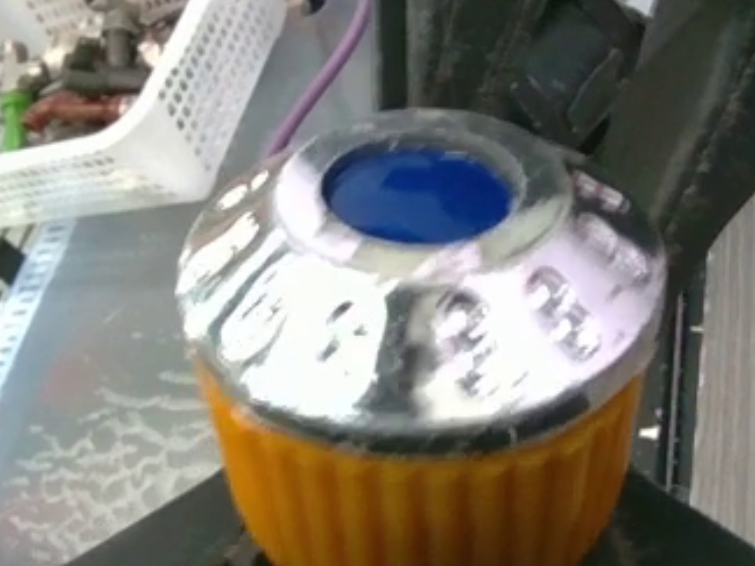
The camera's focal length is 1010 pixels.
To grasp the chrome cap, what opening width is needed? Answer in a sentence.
From the image, the width of the chrome cap is estimated at 0.039 metres.
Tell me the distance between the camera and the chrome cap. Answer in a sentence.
The depth of the chrome cap is 0.075 metres.
